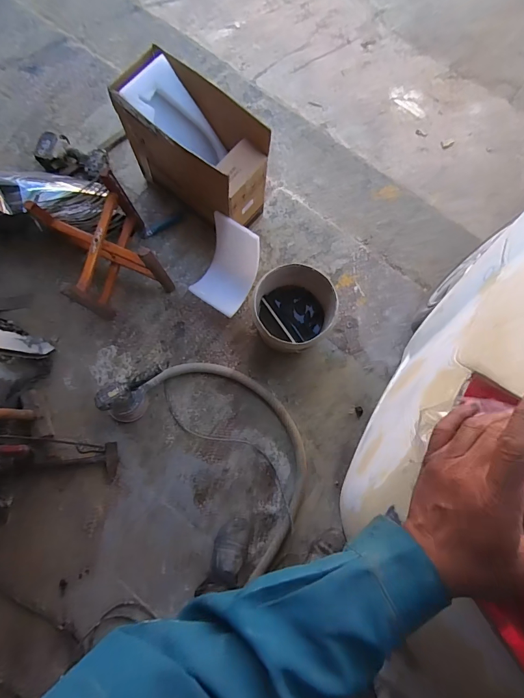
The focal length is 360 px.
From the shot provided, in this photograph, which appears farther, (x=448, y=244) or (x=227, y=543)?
(x=448, y=244)

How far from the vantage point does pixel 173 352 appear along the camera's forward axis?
4.405 feet

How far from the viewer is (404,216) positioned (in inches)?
56.49

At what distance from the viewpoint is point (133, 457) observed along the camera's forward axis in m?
1.290

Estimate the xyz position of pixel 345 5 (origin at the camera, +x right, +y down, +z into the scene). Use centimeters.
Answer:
(43.0, -177.0, 187.3)

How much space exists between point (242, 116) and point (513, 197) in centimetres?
121.3

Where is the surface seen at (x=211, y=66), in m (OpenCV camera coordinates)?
(-0.217, -1.217, 1.567)

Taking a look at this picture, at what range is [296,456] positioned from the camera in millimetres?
1278

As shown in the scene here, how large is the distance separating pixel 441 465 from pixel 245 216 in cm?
112.7

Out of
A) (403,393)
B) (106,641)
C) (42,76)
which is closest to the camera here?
(106,641)

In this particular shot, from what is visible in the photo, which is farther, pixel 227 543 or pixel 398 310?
pixel 398 310

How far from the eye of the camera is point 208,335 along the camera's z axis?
135.4cm

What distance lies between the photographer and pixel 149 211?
1.441m

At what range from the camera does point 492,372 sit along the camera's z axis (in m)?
0.489

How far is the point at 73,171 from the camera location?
4.697 feet

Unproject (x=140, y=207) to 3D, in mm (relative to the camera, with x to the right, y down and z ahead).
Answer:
(-483, -560, 1440)

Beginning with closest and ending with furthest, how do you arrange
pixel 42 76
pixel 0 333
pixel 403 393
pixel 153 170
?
pixel 403 393 < pixel 0 333 < pixel 153 170 < pixel 42 76

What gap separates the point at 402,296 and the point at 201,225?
0.823m

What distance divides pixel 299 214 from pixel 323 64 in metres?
0.845

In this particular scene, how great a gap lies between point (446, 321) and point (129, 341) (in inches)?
41.52

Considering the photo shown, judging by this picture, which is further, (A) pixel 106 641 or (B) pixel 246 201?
(B) pixel 246 201

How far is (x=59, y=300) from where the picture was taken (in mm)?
1360

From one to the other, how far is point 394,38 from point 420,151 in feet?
2.556
